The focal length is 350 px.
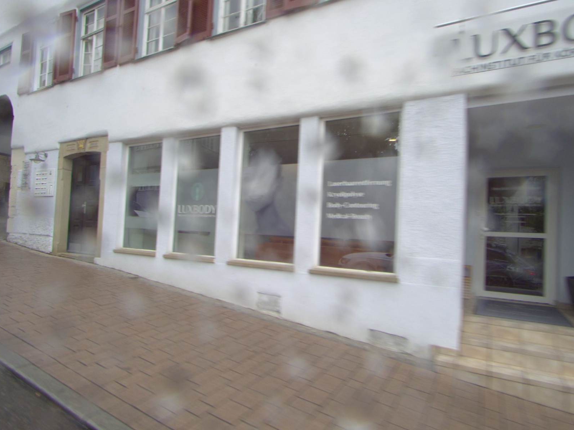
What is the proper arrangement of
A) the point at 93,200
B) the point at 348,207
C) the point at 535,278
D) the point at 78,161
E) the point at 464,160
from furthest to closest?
the point at 535,278 → the point at 78,161 → the point at 93,200 → the point at 348,207 → the point at 464,160

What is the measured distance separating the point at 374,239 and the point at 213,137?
3188 millimetres

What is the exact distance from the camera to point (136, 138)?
6.69 m

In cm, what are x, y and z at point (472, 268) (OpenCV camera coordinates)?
(284, 79, 543)

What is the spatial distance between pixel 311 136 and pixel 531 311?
3732 mm

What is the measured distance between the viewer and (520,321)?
13.2 feet

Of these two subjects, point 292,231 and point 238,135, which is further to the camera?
point 238,135

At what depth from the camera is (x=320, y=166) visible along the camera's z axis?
4.98m

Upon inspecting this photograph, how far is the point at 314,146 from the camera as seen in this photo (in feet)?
16.2

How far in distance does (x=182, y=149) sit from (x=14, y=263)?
3.83 meters

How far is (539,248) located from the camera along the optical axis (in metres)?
9.05

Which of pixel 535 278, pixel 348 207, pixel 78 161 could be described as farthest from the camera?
pixel 535 278

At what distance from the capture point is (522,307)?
197 inches

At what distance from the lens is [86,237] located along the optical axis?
769cm

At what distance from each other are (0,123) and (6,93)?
11.1ft

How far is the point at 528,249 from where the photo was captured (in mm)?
9379

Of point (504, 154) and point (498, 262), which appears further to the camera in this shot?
point (498, 262)

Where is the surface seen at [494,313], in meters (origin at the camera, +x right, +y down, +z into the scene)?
(2.63, 1.21, 4.49)

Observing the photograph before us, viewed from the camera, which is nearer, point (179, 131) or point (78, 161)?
point (179, 131)

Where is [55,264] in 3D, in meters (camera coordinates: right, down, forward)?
(-4.47, 0.93, 6.78)

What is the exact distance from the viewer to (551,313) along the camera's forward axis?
467 centimetres

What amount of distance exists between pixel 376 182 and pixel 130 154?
5054 mm

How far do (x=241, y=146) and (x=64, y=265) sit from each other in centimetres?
430
